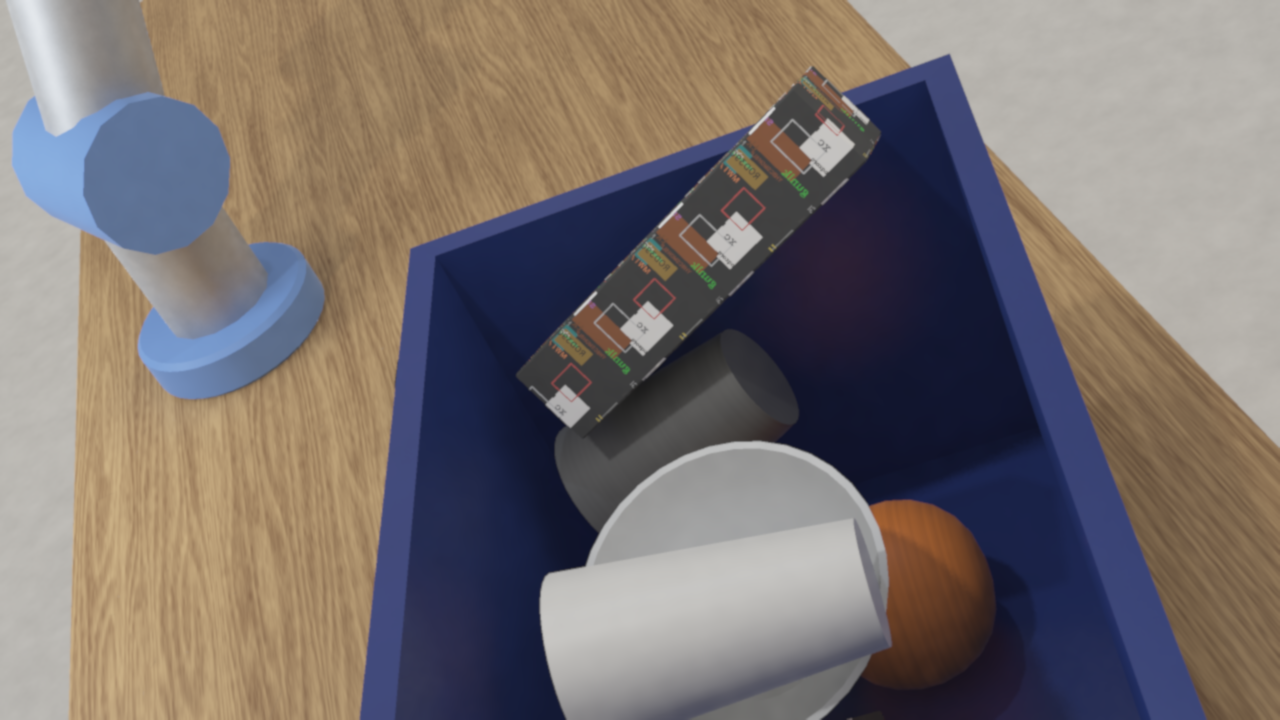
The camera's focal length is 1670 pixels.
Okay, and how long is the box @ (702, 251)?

That's around 184 millimetres.

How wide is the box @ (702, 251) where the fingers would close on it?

I'd estimate 42 millimetres.

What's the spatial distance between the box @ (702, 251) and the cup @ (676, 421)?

88 millimetres

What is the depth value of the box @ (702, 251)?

It's about 690 millimetres away.

